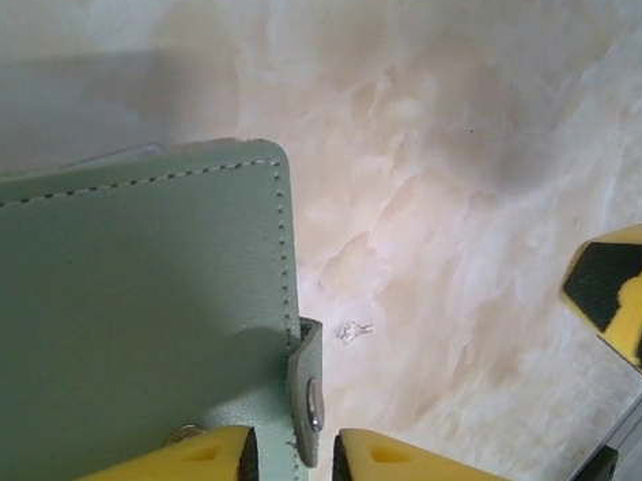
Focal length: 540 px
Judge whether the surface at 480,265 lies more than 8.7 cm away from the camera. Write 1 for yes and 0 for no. 1
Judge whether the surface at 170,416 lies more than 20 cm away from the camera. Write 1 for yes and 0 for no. 0
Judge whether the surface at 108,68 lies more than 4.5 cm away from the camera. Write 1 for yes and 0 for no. 1
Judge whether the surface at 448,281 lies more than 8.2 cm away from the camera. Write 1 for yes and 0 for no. 1
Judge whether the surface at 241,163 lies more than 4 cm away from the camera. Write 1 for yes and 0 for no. 1
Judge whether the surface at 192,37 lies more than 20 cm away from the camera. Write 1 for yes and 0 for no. 0
